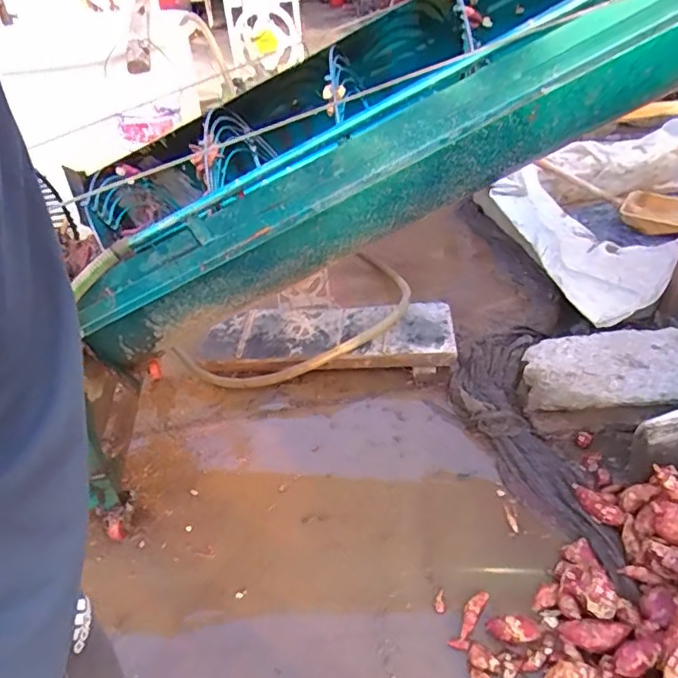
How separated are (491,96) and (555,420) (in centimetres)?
91.6

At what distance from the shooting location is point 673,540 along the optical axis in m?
1.123

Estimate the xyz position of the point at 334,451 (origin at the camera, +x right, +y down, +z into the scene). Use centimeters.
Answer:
(-1.2, 33.4, 169.6)

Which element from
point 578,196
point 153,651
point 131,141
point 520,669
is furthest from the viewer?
point 578,196

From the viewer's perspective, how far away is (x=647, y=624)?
3.582 ft

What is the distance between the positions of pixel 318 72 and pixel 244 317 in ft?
2.987

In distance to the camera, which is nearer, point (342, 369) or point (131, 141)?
point (342, 369)

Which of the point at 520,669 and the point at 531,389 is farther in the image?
the point at 531,389

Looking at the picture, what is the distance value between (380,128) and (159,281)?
1.830 feet

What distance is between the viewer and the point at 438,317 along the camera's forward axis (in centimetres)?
198.0

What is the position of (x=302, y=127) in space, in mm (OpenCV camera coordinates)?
(-107, -616, 1654)

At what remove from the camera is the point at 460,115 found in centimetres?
113.0

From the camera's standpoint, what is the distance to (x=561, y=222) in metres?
2.193

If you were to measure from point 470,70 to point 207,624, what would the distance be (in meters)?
1.325

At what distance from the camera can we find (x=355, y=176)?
1.162m

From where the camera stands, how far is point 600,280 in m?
1.797

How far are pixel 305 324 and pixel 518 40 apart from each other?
1156mm

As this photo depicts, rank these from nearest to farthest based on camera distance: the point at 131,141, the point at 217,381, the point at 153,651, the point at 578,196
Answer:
the point at 153,651
the point at 217,381
the point at 131,141
the point at 578,196

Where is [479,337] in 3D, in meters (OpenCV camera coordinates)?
(0.508, -0.007, 2.058)

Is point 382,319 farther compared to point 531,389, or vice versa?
point 382,319

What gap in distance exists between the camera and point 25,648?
30.1 cm

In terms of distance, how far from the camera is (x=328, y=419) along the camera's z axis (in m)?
1.767

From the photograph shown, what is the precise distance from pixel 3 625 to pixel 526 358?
1.611 m
